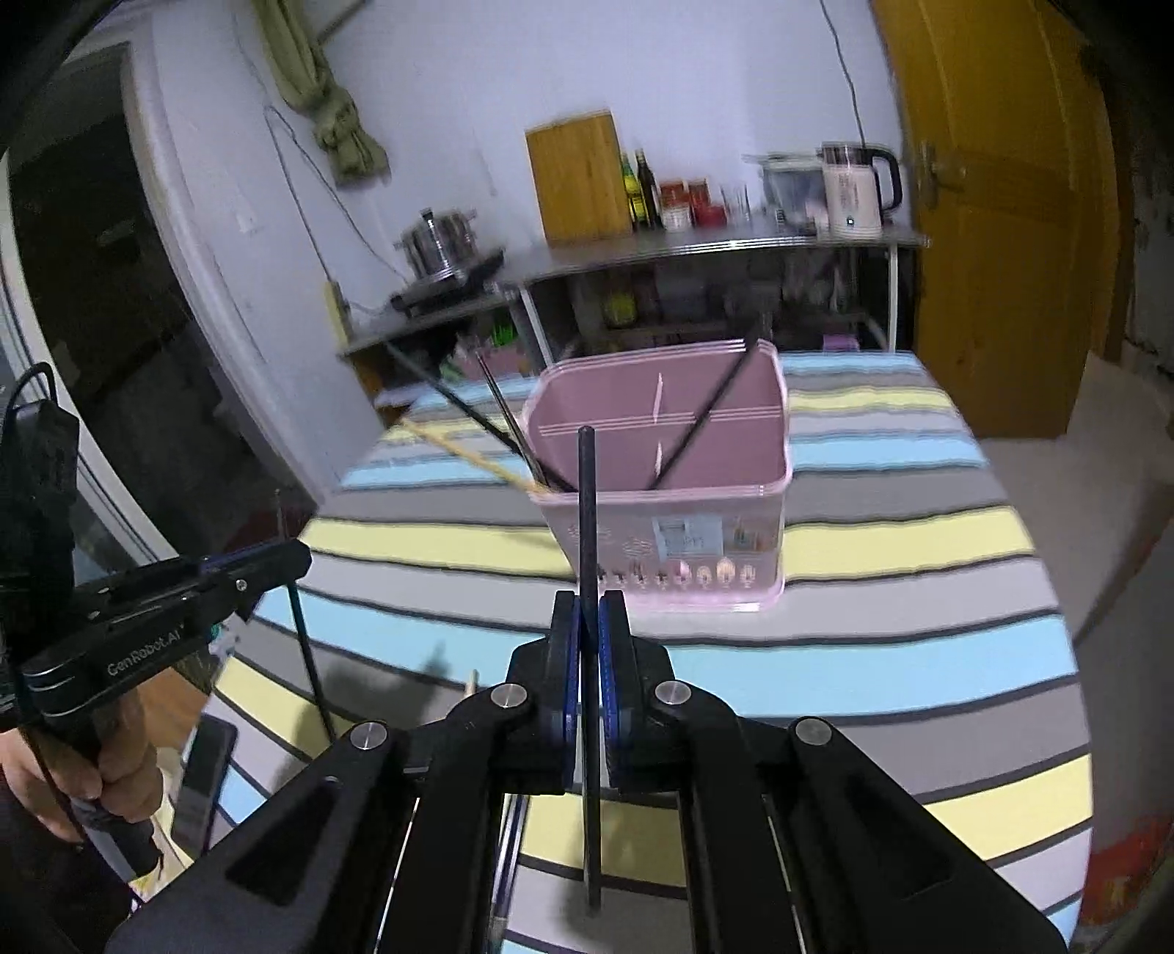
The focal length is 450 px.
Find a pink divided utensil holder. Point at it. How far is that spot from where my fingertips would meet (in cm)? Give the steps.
Where the fingertips would meet: pixel (588, 616), depth ≈ 12.9 cm
Pink divided utensil holder: pixel (698, 541), depth ≈ 24.5 cm
Ahead = object depth − fingertip depth = 24.5 − 12.9 = 11.6 cm
Right of the fingertips ≈ 6.2 cm
Down from the fingertips ≈ -0.9 cm
Total distance = √(ahead² + right² + down²) = √(11.6² + 6.2² + (-0.9)²) = 13.2 cm
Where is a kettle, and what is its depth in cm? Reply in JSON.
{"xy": [858, 210], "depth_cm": 75.6}
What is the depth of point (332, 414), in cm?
139.3
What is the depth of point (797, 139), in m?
0.969
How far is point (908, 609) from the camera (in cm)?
22.7
